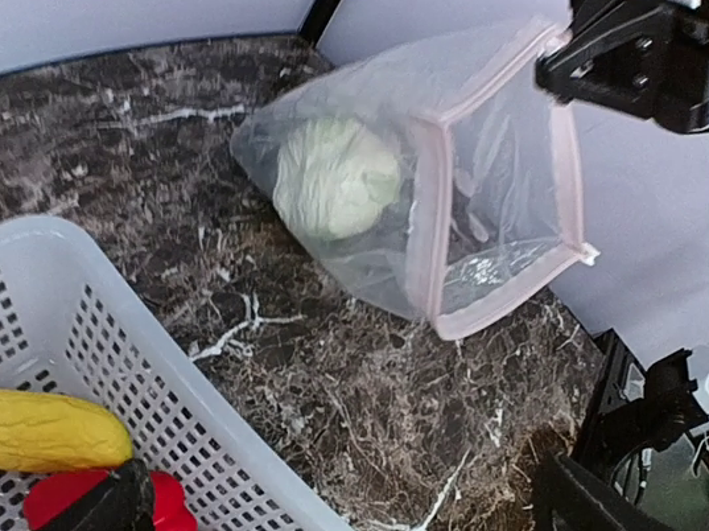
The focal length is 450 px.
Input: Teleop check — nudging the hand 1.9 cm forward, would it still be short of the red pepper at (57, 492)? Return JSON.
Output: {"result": true}
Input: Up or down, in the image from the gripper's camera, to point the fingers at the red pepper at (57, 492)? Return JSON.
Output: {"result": "down"}
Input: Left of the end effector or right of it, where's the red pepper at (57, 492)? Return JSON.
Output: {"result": "left"}
